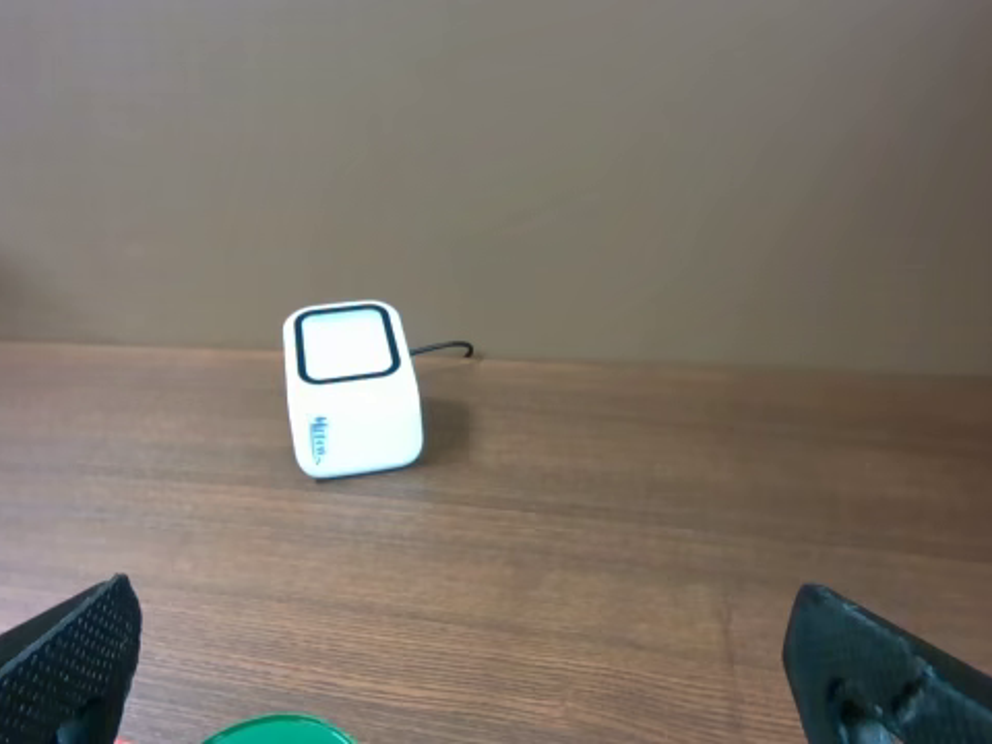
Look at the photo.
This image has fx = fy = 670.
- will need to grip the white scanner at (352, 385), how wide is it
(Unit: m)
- 0.089 meters
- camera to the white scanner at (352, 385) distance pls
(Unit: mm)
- 469 millimeters
